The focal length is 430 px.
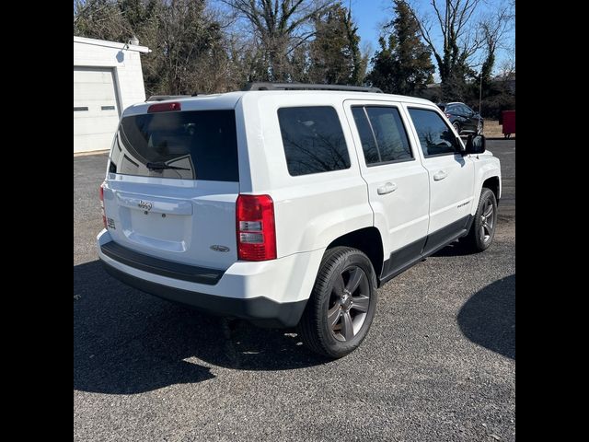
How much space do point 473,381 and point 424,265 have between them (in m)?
2.24

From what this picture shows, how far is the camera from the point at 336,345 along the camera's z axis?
3.00 meters

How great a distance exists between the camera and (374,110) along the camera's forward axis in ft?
11.6

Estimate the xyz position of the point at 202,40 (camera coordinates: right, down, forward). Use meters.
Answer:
(-5.07, -9.96, 23.58)

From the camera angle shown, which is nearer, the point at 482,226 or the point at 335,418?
the point at 335,418

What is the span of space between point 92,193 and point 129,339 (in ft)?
23.1

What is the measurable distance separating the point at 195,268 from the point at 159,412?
2.90 ft

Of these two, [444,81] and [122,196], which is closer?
[122,196]

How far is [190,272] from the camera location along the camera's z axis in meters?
2.66

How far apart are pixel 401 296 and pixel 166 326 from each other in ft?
7.13

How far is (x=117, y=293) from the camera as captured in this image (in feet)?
14.2

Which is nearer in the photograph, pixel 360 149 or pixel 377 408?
pixel 377 408

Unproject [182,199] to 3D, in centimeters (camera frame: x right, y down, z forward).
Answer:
(-69, -13, 264)

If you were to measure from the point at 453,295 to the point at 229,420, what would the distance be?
8.19ft

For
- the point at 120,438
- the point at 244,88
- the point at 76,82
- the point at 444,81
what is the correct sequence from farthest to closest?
1. the point at 444,81
2. the point at 76,82
3. the point at 244,88
4. the point at 120,438

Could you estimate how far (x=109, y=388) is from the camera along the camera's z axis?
2.82 metres

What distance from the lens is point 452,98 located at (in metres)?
31.1

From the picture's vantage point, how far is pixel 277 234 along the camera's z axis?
2.51m

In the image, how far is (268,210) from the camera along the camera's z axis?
2461 mm

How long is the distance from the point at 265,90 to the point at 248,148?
23.7 inches

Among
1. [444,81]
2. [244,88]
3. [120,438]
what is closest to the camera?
[120,438]

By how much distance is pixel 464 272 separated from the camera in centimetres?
461

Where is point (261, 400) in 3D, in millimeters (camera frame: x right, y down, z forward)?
(-204, 1117, 2658)
